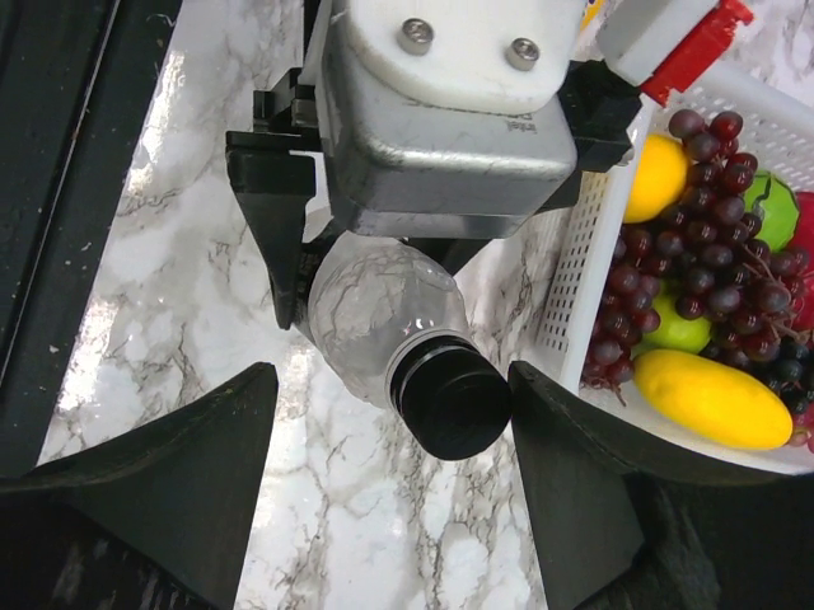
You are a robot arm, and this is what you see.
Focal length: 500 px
The black cap at (450,397) is approximately 34 mm in width.
The real width of the bottle at (388,327) is roughly 49 mm.
Of the two, the bottle at (388,327) and the basket at (779,126), the one nearest the camera is the bottle.
The depth of the black cap at (450,397) is 129 mm.
